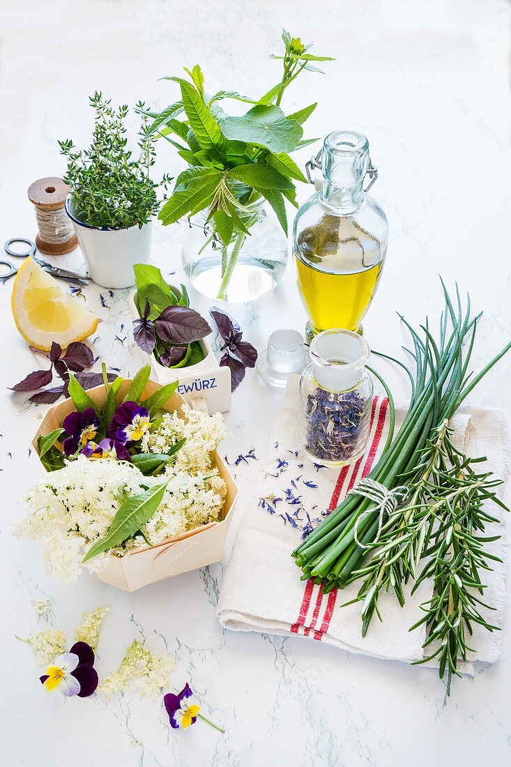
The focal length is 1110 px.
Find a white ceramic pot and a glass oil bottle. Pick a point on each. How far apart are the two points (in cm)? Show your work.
White ceramic pot: pixel (192, 376), depth ≈ 94.4 cm
Glass oil bottle: pixel (339, 238), depth ≈ 94.2 cm
Difference in the image plane ≈ 17.1 cm
Depth difference = 94.4 − 94.2 = 0.2 cm
Distance = √(difference in the image plane² + depth difference²) = √(17.1² + 0.2²) = 17.1 cm
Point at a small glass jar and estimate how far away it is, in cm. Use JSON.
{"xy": [336, 398], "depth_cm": 92.2}
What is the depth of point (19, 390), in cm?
99.2
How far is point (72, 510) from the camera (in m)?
0.792
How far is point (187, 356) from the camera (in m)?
0.967
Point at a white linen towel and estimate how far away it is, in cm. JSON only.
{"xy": [318, 491], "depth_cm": 93.3}
